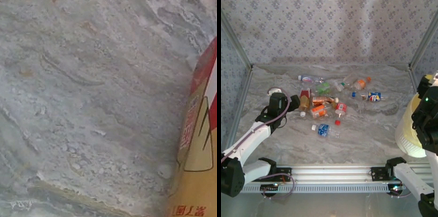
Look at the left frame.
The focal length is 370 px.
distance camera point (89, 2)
Depth: 12.0 inches.
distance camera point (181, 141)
Depth: 9.7 inches.
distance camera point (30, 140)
Depth: 10.0 inches.
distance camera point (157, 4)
Depth: 12.5 inches.
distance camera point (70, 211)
Depth: 9.4 inches.
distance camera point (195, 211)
Depth: 7.8 inches.
